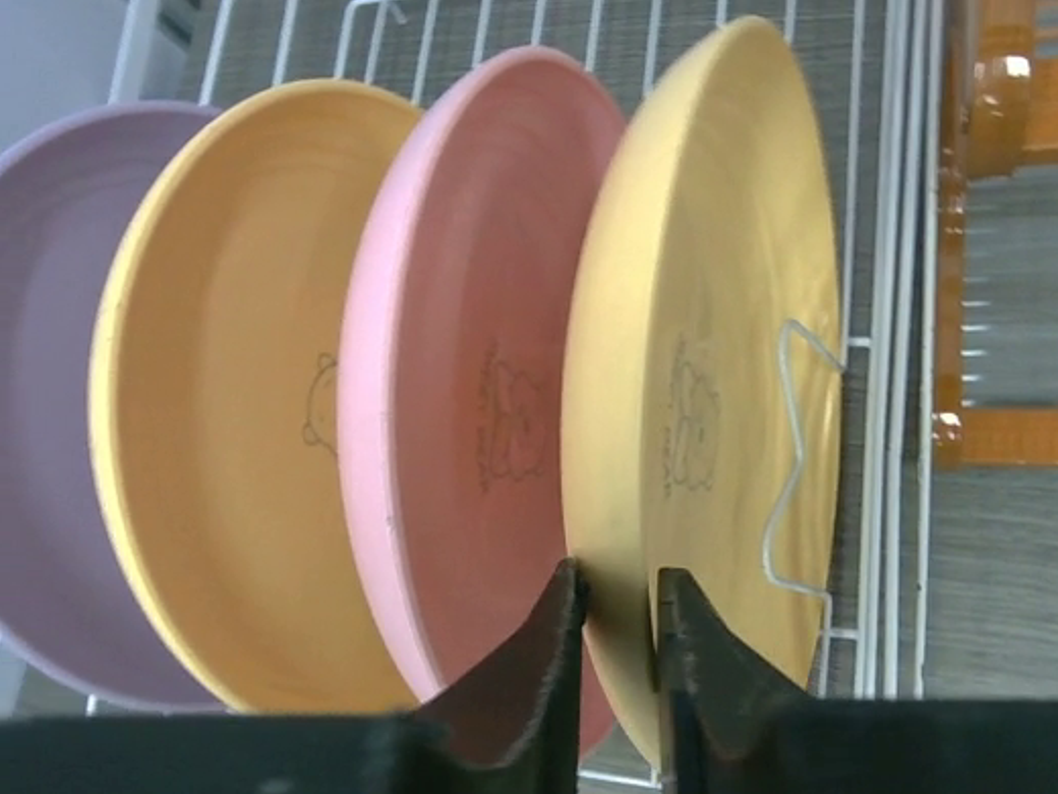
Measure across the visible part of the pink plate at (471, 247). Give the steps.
Physical size ≈ 14.4 cm
Edge pixels: (418, 694), (508, 51)
Apparent size = sqrt((508 - 418)^2 + (694 - 51)^2) = 649 px
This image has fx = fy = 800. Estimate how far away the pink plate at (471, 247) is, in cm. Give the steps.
Depth = focal length * physical size / apparent size = 800 * 14.4 / 649 = 17.8 cm
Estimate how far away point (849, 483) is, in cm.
31.4
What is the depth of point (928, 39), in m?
0.33
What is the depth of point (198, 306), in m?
0.20
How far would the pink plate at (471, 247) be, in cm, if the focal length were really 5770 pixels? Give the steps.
Depth = focal length * physical size / apparent size = 5770 * 14.4 / 649 = 128.0 cm
